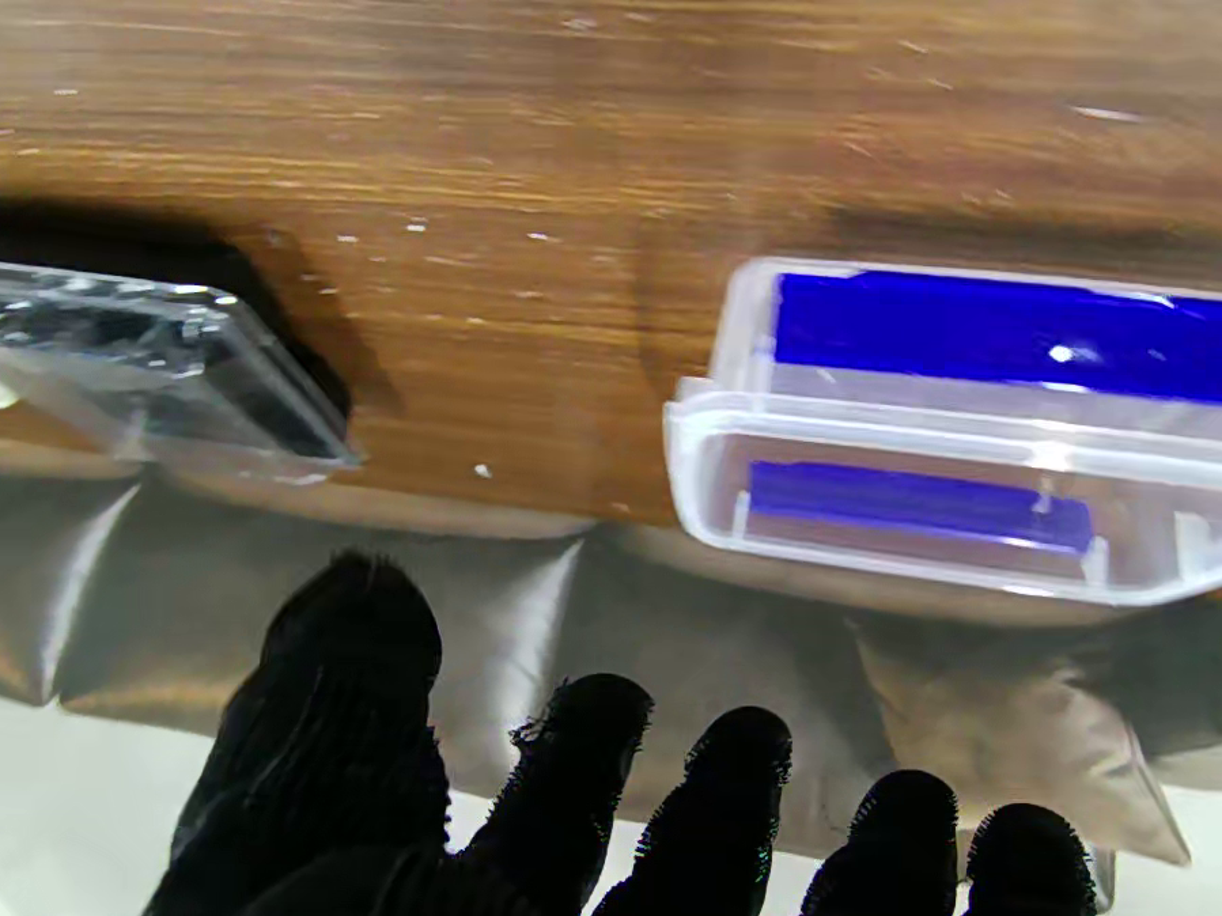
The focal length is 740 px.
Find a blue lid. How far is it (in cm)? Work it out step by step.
Pixel: (1048, 335)
Edge pixels: (1049, 386), (1059, 284)
Span in the image = √((1059 - 1049)² + (386 - 284)²) = 102 px
Physical span ≈ 3.0 cm
Depth = focal length × physical span / span in the image = 740 × 3.0 / 102 = 21.8 cm
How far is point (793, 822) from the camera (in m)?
0.51
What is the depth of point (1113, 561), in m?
0.31
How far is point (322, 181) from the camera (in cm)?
25.6
